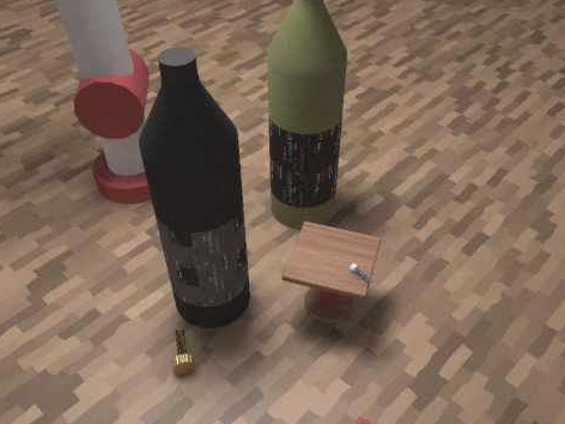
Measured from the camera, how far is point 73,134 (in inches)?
35.85

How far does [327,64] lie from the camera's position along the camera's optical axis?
1.958 feet

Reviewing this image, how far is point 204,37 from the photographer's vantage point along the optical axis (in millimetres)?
1144

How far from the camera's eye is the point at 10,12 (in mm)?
1222

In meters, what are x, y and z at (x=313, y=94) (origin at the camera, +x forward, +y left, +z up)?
(0.613, -0.033, 0.126)

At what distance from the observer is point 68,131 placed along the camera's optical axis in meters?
0.92

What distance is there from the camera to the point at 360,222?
76.5cm

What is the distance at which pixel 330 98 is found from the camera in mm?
626

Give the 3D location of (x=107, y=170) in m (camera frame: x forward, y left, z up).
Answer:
(0.791, 0.241, 0.057)

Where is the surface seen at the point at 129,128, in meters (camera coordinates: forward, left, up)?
(0.716, 0.189, 0.103)

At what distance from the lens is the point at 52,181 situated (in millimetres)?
829

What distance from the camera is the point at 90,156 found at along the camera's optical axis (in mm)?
871
